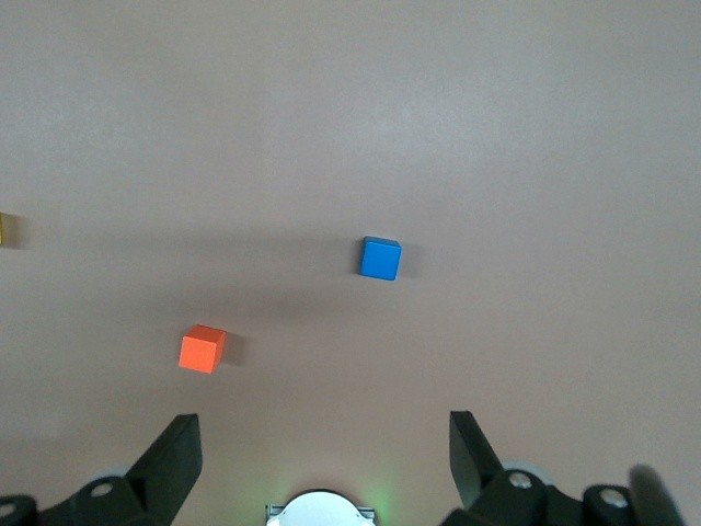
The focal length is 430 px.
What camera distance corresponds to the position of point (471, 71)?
22.79 inches

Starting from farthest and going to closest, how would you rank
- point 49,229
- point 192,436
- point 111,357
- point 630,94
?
point 111,357, point 49,229, point 630,94, point 192,436

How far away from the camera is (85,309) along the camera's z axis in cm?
65.7

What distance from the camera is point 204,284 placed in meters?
0.647

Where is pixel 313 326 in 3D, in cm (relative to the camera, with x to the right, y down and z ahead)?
(-6.1, 9.5, 66.0)

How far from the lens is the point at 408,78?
1.907 feet

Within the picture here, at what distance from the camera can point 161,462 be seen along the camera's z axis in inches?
4.66

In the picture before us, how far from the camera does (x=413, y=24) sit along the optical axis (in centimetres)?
56.6

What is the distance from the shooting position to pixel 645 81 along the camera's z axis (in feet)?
1.901

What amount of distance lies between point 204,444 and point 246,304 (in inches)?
10.30

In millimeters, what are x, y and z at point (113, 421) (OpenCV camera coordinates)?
(-399, 261, 699)

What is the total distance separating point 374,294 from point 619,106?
17.17 inches

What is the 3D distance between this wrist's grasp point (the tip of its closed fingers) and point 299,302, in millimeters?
494

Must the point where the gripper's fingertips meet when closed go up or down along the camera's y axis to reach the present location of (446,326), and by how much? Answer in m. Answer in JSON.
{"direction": "down", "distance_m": 0.035}

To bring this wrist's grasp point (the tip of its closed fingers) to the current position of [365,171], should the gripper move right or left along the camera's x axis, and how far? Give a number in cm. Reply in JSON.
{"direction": "right", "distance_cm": 2.8}

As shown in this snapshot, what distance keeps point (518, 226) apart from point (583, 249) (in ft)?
0.347

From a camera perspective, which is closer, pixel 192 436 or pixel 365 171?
pixel 192 436

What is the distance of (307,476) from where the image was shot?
28.30 inches

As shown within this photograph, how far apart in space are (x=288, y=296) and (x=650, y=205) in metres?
0.552

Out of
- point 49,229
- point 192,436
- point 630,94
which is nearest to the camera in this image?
point 192,436

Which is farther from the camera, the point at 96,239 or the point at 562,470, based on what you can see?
the point at 562,470

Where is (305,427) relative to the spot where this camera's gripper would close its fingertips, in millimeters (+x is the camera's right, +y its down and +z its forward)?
(-69, 210, 535)

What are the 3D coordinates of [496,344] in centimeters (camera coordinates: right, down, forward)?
(22.5, 12.5, 66.4)

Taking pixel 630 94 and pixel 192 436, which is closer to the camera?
pixel 192 436

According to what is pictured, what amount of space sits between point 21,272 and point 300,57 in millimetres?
532

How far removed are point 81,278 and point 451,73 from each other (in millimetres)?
625

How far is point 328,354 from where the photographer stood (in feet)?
2.198
